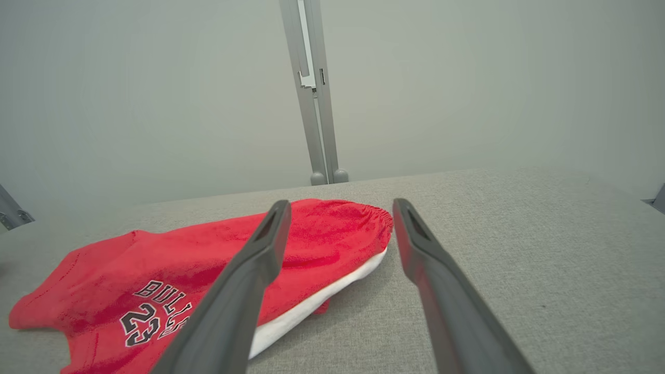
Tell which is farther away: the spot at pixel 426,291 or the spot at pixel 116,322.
The spot at pixel 116,322
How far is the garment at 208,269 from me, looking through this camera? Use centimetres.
About 21.8 centimeters
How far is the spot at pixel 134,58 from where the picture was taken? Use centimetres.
About 57.2 centimeters
